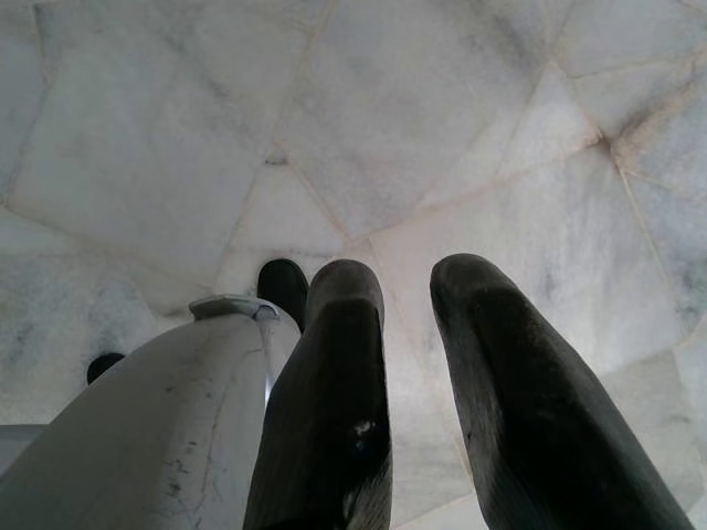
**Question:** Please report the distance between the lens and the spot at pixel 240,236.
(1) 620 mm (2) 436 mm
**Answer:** 1

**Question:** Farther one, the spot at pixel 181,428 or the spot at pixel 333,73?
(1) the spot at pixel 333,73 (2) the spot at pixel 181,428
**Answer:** 1

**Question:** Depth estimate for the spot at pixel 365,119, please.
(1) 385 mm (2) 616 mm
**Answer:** 2

